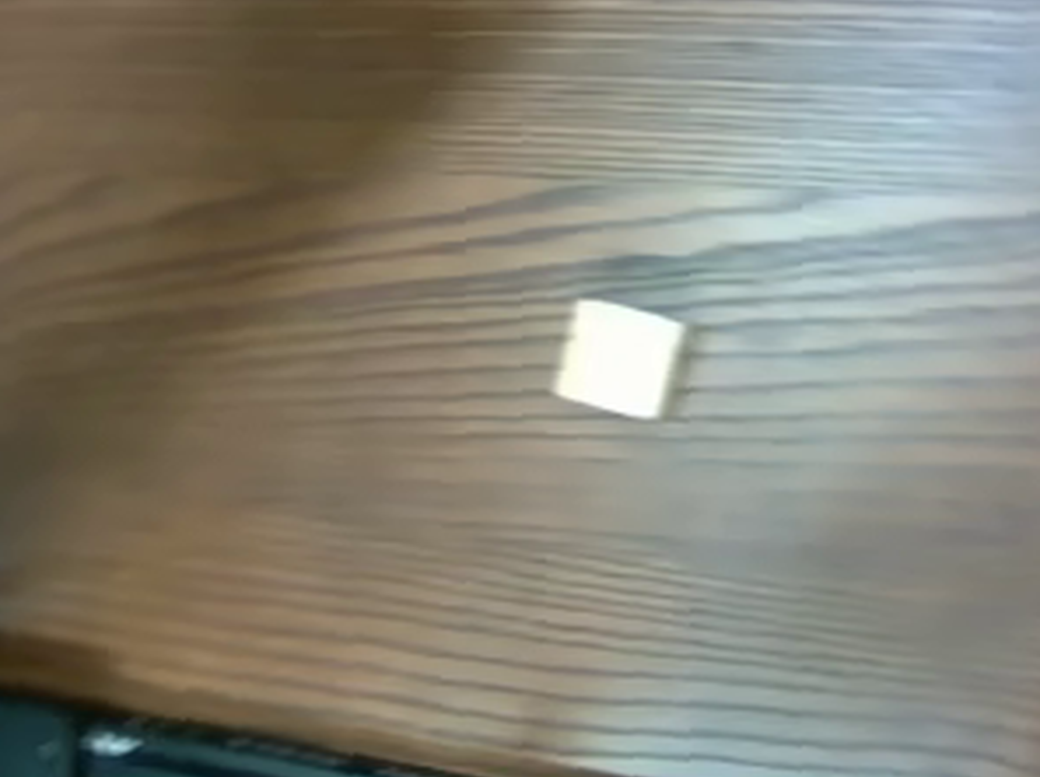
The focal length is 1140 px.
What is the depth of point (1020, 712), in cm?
34.2
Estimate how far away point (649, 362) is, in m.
0.337
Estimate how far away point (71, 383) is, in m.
0.442
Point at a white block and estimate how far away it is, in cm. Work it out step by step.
Pixel: (625, 344)
Endpoints: (565, 345), (673, 373)
Size in pixels = √((673 − 565)² + (373 − 345)²) = 112 px
Physical size ≈ 3.4 cm
Distance = focal length × physical size / size in pixels = 1140 × 3.4 / 112 = 34.6 cm
